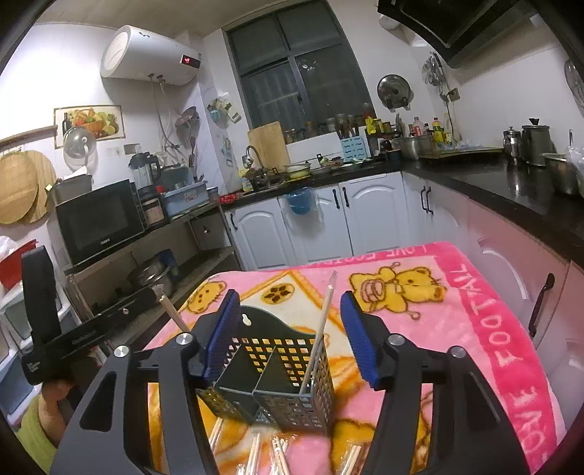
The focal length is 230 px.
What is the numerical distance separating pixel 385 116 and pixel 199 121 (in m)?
1.590

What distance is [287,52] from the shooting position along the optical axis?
1.623 m

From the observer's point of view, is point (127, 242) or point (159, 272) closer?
point (127, 242)

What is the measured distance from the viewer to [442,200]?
665mm

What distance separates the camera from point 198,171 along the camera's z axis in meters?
1.816

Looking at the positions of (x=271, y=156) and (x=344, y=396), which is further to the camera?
(x=271, y=156)

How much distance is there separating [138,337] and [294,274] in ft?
2.671

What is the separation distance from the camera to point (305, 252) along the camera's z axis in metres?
1.578

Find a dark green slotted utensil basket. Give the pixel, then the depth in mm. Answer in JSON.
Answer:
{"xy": [277, 380], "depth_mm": 231}

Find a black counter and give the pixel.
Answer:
(511, 183)

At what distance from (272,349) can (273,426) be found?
0.387 ft

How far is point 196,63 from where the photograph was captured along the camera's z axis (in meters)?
1.350

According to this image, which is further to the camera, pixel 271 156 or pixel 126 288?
pixel 271 156

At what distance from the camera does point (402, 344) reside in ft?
0.234

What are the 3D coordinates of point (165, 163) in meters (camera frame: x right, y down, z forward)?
(-0.990, -0.611, 1.516)

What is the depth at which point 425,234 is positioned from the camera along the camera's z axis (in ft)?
3.207

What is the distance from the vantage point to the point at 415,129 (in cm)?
121.3

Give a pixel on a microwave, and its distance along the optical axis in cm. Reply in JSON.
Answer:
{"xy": [99, 219], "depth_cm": 68.1}

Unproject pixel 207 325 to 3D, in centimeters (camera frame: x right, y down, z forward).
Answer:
(-3.7, 3.8, 9.0)

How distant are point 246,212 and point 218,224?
0.247 metres
